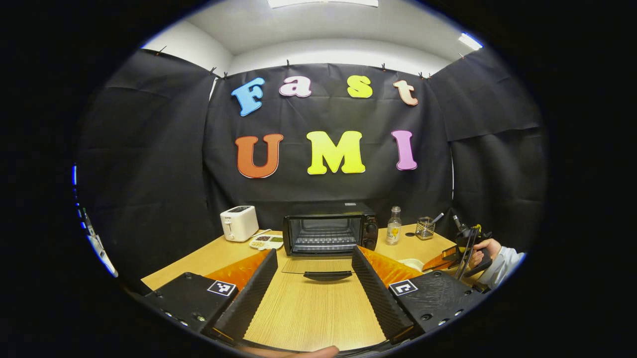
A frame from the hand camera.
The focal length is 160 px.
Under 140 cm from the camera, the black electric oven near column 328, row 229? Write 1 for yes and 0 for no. 1
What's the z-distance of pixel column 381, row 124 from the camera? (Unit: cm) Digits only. 87.3
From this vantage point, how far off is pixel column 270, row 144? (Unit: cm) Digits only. 90.1
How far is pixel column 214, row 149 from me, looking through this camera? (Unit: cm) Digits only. 86.7
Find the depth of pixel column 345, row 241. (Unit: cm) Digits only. 59.2
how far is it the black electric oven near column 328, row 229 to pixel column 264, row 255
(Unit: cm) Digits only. 63.1
